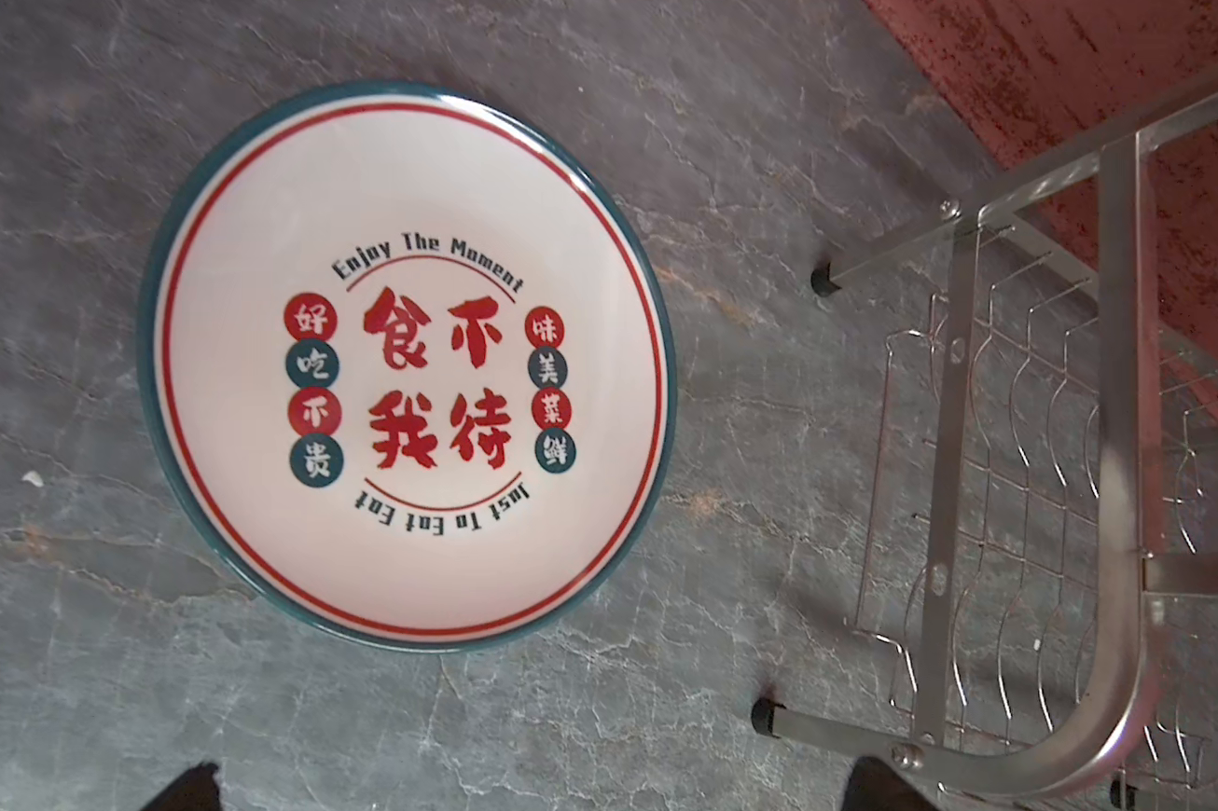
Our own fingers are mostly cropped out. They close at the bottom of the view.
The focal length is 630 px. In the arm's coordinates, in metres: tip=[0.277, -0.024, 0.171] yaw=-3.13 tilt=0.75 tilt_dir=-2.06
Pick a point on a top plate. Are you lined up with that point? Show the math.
Top plate: at (406, 375)
Spot straight below the gripper: (360, 651)
Error right in the picture ≈ 0.010 m
Error up in the picture ≈ 0.099 m
Picture right, in the arm's axes = (cos(yaw), sin(yaw)) = (cos(-3.13), sin(-3.13)) = (-1.000, -0.012)
Picture up, in the arm's axes = (-sin(yaw), cos(yaw)) = (0.012, -1.000)
Move = error right * picture right + error up * picture up = 0.010 * (-1.000, -0.012) + 0.099 * (0.012, -1.000) = (-0.009, -0.099) m
New position = tip + move = (0.277, -0.024) + (-0.009, -0.099) = (0.268, -0.123) m
Distance to move = sqrt((-0.009)^2 + (-0.099)^2) = 0.099 m
Lined up (within 0.02 m)? 0.099 >= 0.02, so no
